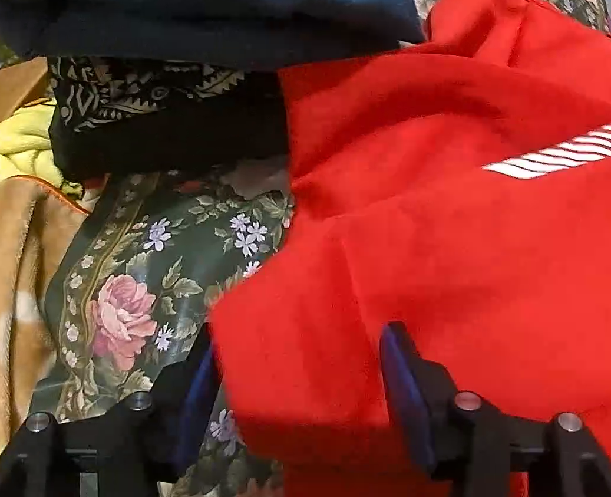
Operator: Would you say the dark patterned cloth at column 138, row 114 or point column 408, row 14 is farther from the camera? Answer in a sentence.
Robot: Depth comparison of the dark patterned cloth at column 138, row 114 and point column 408, row 14: the farther is the dark patterned cloth at column 138, row 114.
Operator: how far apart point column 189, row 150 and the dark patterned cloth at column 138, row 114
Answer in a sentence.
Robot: The direct distance between point column 189, row 150 and the dark patterned cloth at column 138, row 114 works out to 0.047 m.
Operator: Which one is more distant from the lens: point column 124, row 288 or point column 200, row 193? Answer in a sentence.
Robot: Between point column 124, row 288 and point column 200, row 193, the one lying at greater depth is point column 200, row 193.
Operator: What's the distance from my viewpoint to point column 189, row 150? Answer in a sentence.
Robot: In camera coordinates, point column 189, row 150 has a depth of 0.245 m.
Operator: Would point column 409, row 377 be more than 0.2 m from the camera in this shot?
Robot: No
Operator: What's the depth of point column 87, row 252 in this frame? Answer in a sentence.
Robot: The image puts point column 87, row 252 at a depth of 0.235 m.
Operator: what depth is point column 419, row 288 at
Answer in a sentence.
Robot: Seen from the camera, point column 419, row 288 lies at a depth of 0.115 m.
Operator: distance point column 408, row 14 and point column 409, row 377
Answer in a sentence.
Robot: The direct distance between point column 408, row 14 and point column 409, row 377 works out to 0.155 m.
